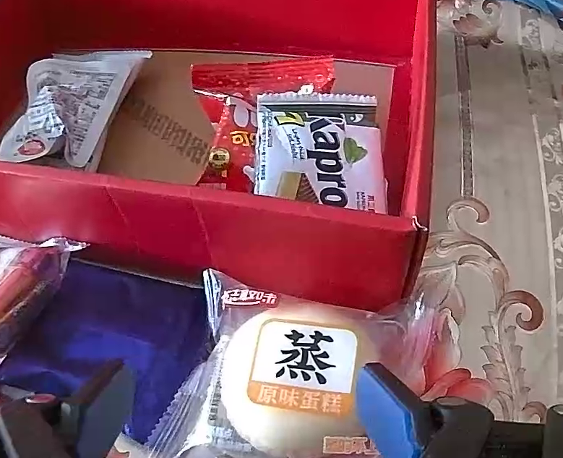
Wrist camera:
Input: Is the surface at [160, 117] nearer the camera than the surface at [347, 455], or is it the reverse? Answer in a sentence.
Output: Between the surface at [160, 117] and the surface at [347, 455], the one that comes first in depth is the surface at [347, 455].
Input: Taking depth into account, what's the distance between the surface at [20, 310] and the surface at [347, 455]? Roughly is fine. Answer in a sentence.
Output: Measured in 3D, the distance from the surface at [20, 310] to the surface at [347, 455] is 14 centimeters.
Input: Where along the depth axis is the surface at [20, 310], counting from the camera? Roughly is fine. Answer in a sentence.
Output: The camera sees the surface at [20, 310] at a depth of 21 centimeters.
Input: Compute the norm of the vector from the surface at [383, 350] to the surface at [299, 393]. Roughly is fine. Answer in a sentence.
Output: The distance separating the surface at [383, 350] and the surface at [299, 393] is roughly 4 centimeters.
